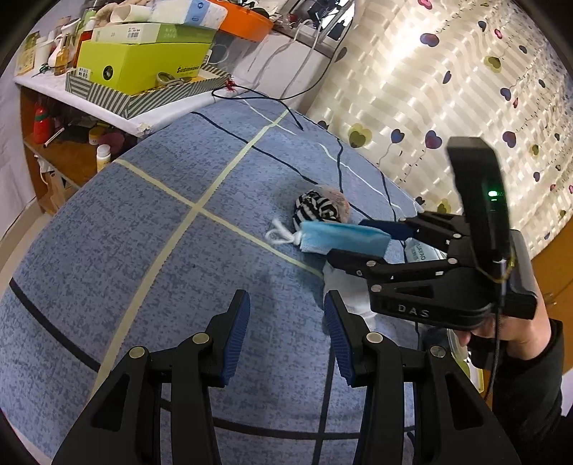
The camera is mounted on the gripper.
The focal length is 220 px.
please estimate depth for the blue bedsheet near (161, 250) 15.2 centimetres
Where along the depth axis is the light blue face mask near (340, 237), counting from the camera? 19.6 centimetres
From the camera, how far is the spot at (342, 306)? 10.1 centimetres
